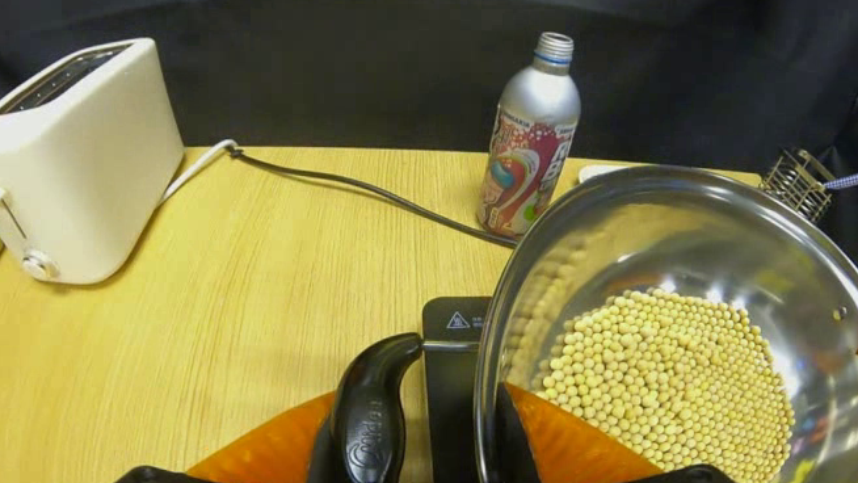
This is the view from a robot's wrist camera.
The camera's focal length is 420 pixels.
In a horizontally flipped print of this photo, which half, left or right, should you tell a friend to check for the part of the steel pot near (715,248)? left
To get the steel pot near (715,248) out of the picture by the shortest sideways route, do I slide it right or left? right
